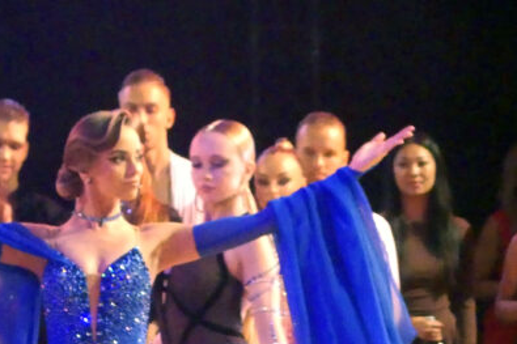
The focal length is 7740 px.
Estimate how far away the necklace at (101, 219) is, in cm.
2000.0
